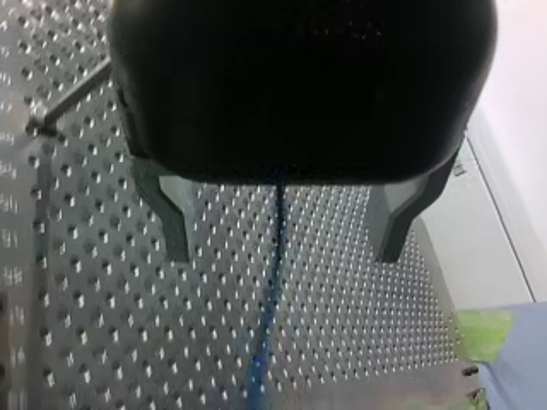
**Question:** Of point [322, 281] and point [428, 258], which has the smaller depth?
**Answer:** Point [322, 281].

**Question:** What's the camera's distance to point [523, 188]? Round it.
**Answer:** Roughly 133 cm.

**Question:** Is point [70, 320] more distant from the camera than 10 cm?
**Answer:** Yep.

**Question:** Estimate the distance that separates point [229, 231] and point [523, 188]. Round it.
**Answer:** Roughly 113 cm.

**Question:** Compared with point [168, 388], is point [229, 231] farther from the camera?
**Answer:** Yep.

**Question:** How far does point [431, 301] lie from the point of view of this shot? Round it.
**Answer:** Roughly 70 cm.

